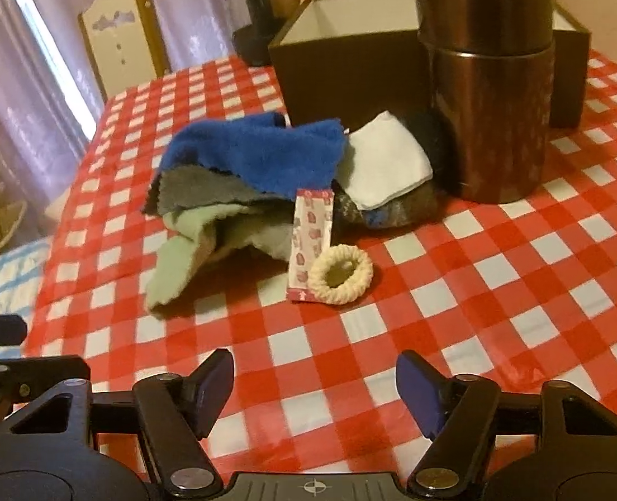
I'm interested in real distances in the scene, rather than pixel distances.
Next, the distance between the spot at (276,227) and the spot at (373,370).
0.141 meters
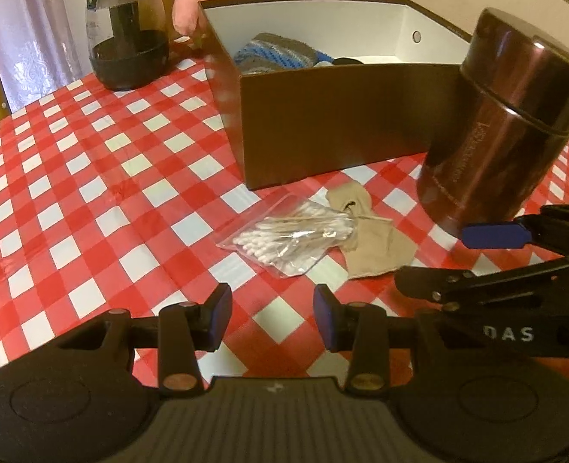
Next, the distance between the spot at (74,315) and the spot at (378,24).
0.567 meters
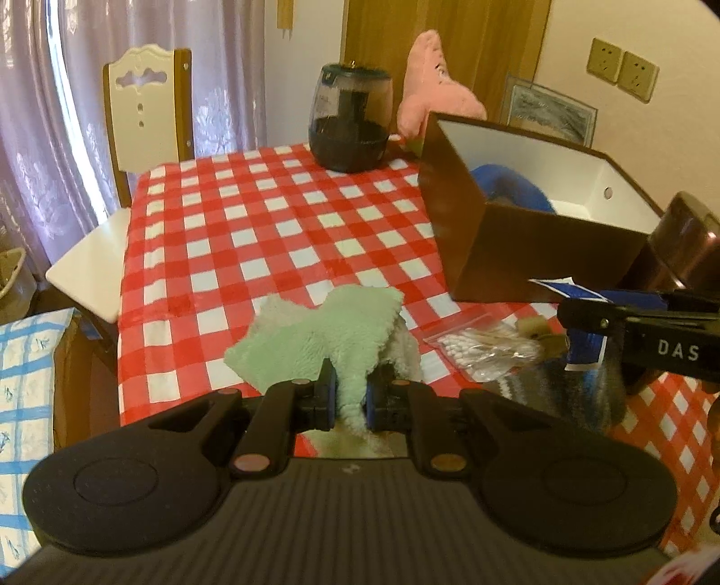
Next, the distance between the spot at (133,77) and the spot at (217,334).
0.883 meters
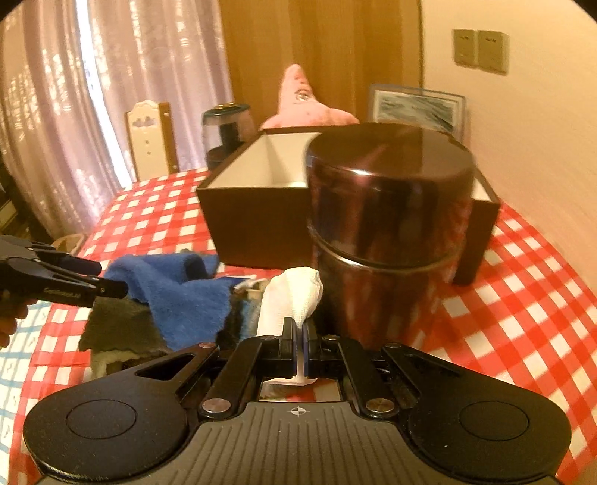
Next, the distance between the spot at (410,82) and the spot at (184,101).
1.198 meters
